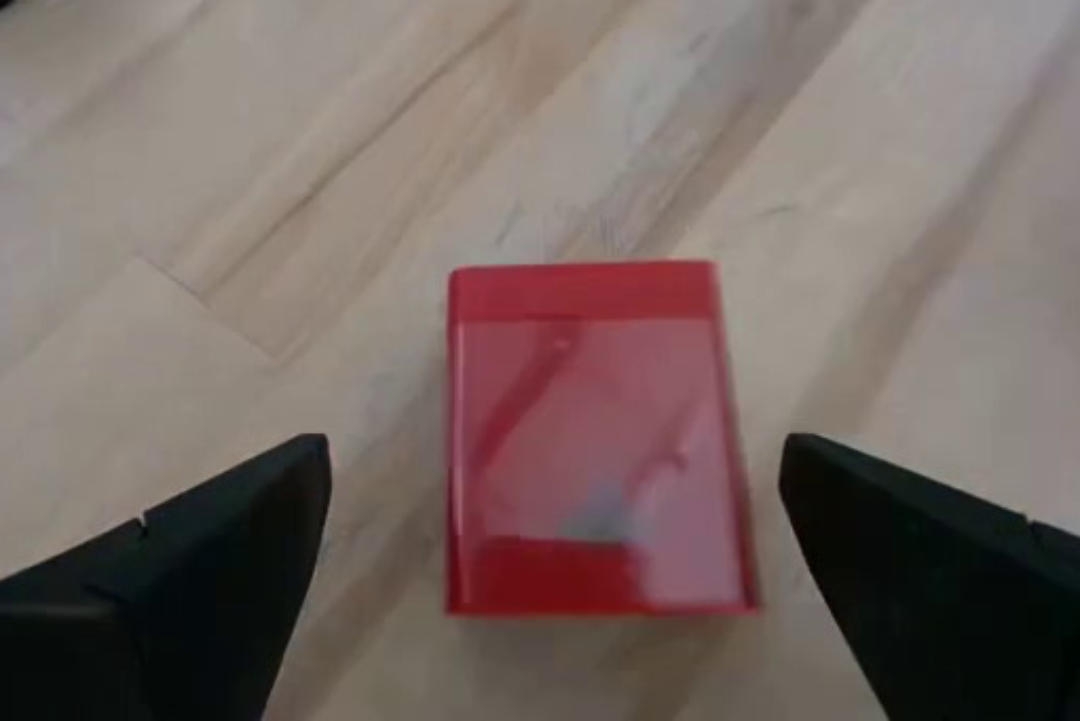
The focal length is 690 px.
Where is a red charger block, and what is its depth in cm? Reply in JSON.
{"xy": [597, 470], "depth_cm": 9.9}
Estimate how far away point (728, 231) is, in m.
0.14
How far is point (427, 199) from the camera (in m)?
0.15
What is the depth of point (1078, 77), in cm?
15.7
